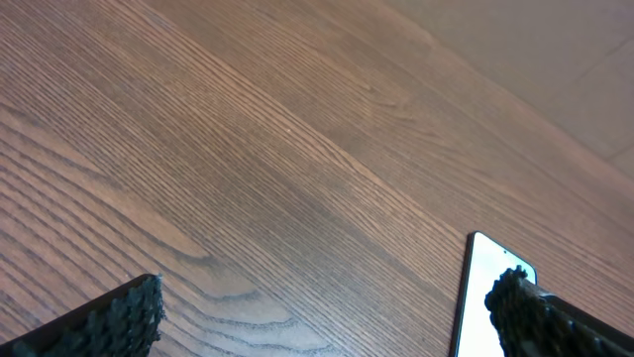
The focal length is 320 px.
Q: What left-right shift would put the TCP in line with the phone in millimeters? Roughly is fine.
A: 166 mm right
Q: Compute the distance along the gripper's forward axis from the finger tips to the phone. Answer in millimeters. Roughly is fine.
A: 172 mm
